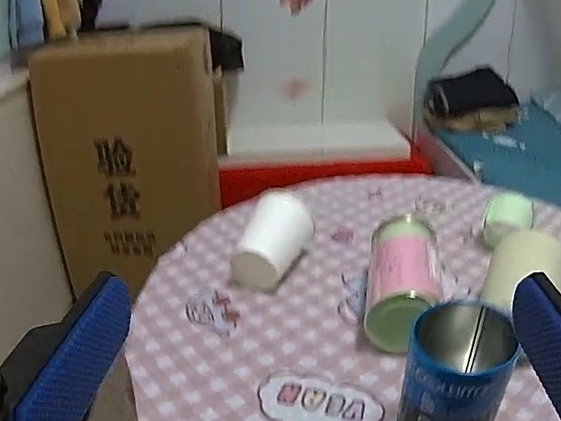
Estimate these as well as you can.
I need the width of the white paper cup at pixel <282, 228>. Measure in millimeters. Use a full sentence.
The white paper cup at pixel <282, 228> is roughly 59 mm across.

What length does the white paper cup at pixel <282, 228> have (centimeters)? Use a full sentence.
The maximum extent of the white paper cup at pixel <282, 228> is roughly 10.6 cm.

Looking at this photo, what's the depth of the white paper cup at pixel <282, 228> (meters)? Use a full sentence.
The camera is separated from the white paper cup at pixel <282, 228> by 0.484 m.

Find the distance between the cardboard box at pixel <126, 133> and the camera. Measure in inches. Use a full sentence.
The estimated depth of the cardboard box at pixel <126, 133> from the camera is 44.4 in.

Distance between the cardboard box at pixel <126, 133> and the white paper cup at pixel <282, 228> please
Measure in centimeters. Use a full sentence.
The straight-line distance between the cardboard box at pixel <126, 133> and the white paper cup at pixel <282, 228> is 78.1 cm.

